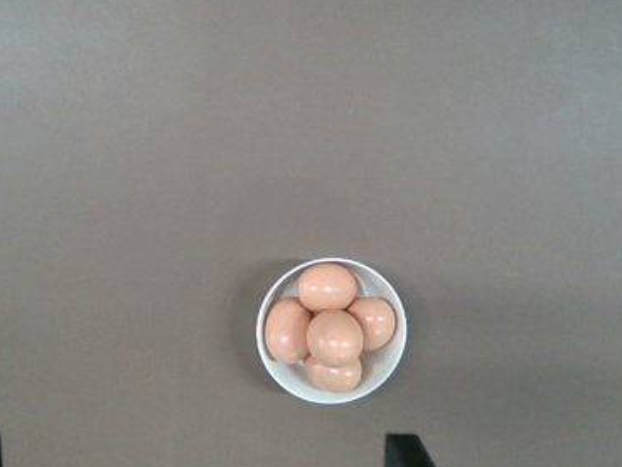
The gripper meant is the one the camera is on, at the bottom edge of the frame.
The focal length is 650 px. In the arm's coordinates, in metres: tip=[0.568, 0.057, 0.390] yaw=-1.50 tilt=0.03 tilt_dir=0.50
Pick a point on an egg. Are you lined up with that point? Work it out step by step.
Egg: at (326, 284)
Where the gripper would land: (230, 240)
Offset right in the image ≈ 0.075 m
Offset up in the image ≈ -0.029 m
Image right, in the arm's axes = (cos(yaw), sin(yaw)) = (cos(-1.50), sin(-1.50)) = (0.071, -0.997)
Image up, in the arm's axes = (-sin(yaw), cos(yaw)) = (0.997, 0.071)
Move = offset right × image right + offset up × image up = 0.075 × (0.071, -0.997) + (-0.029) × (0.997, 0.071) = (-0.024, -0.077) m
Goal = tip + move = (0.568, 0.057) + (-0.024, -0.077) = (0.544, -0.020) m
Length of the move = √((-0.024)² + (-0.077)²) = 0.081 m
Lined up (within 0.02 m)? 0.081 ≥ 0.02, so no
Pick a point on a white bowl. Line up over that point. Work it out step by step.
White bowl: at (378, 363)
Where the gripper would land: (230, 240)
Offset right in the image ≈ 0.118 m
Offset up in the image ≈ -0.098 m
Image right, in the arm's axes = (cos(yaw), sin(yaw)) = (cos(-1.50), sin(-1.50)) = (0.071, -0.997)
Image up, in the arm's axes = (-sin(yaw), cos(yaw)) = (0.997, 0.071)
Move = offset right × image right + offset up × image up = 0.118 × (0.071, -0.997) + (-0.098) × (0.997, 0.071) = (-0.089, -0.125) m
Goal = tip + move = (0.568, 0.057) + (-0.089, -0.125) = (0.479, -0.068) m
Length of the move = √((-0.089)² + (-0.125)²) = 0.153 m
Lined up already (within 0.02 m)? 0.153 ≥ 0.02, so no
